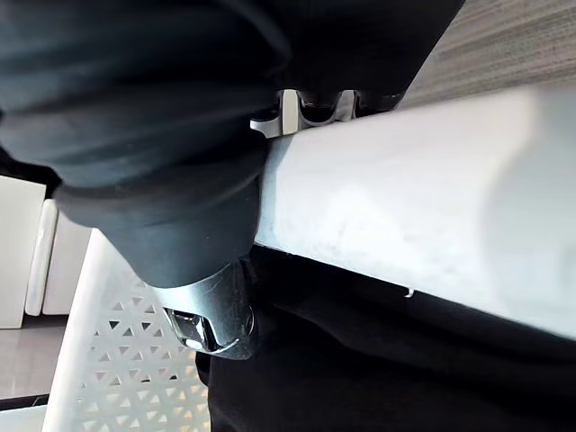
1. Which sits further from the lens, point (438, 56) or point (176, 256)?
point (438, 56)
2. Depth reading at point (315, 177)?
6.3 centimetres
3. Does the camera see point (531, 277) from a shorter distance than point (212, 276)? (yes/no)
yes
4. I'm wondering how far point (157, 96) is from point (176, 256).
3.4 centimetres
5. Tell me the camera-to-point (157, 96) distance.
4.4 centimetres
